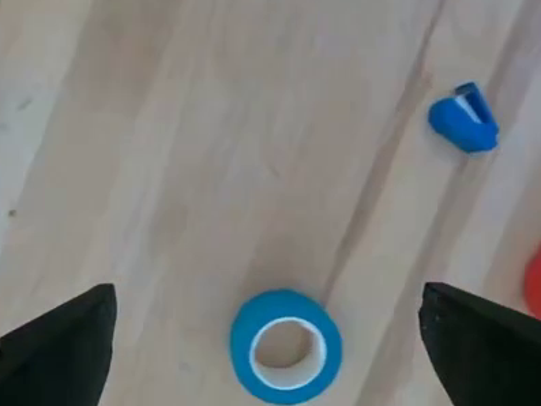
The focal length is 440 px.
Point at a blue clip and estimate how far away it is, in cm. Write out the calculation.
Location: (459, 113)
Edge pixels: (448, 98), (483, 150)
Span in the image = sqrt((483 - 448)**2 + (150 - 98)**2) = 63 px
Physical span ~ 3.7 cm
Depth = focal length * physical span / span in the image = 440 * 3.7 / 63 = 25.8 cm
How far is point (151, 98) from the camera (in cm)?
25.2
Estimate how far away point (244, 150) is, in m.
0.257
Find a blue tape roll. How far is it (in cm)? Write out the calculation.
Location: (288, 386)
Edge pixels: (286, 289), (286, 405)
Span in the image = 405 - 289 = 116 px
Physical span ~ 6.4 cm
Depth = focal length * physical span / span in the image = 440 * 6.4 / 116 = 24.3 cm
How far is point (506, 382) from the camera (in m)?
0.077
